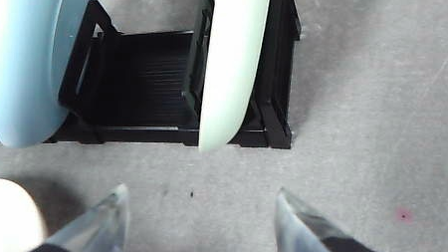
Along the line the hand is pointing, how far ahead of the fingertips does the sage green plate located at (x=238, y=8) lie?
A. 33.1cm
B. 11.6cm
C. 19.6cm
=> B. 11.6cm
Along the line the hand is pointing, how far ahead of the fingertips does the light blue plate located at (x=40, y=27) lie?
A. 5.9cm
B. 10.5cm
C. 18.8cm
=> C. 18.8cm
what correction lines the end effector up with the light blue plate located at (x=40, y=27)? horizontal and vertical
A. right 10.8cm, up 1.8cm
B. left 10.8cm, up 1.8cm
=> B. left 10.8cm, up 1.8cm
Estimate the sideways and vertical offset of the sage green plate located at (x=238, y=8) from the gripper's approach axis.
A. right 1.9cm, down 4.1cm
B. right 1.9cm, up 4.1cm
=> B. right 1.9cm, up 4.1cm
